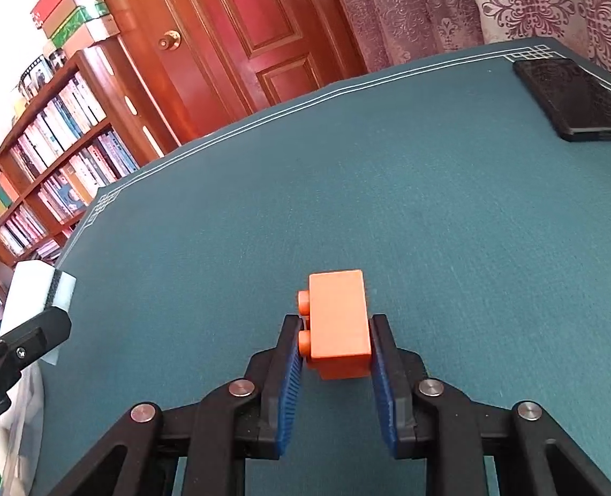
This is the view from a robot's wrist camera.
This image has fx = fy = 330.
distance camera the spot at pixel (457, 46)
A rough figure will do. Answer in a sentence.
The spot at pixel (457, 46) has a depth from the camera of 38 centimeters.
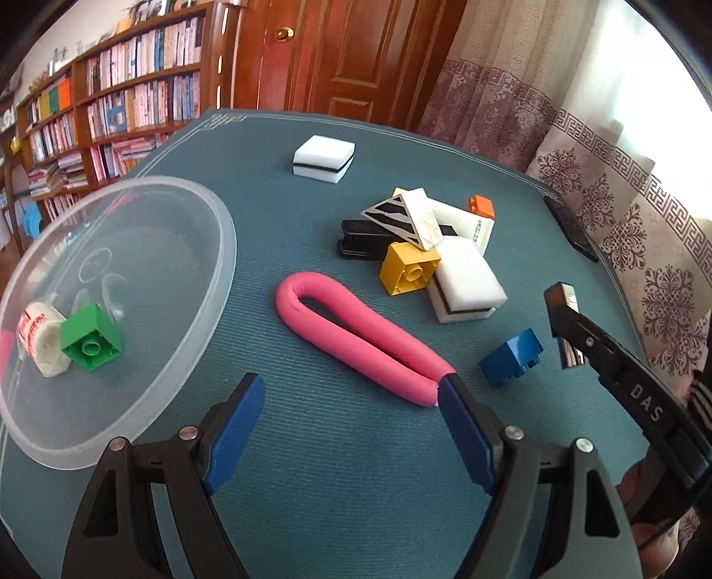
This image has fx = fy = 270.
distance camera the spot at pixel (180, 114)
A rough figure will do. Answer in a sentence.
The spot at pixel (180, 114) has a depth from the camera of 74 centimeters.
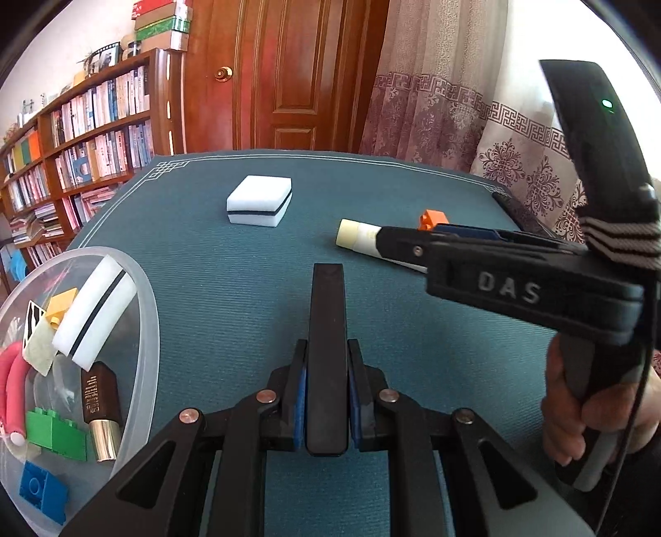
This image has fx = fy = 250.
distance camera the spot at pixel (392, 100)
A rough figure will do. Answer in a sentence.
The spot at pixel (392, 100) has a depth from the camera of 53 centimeters.
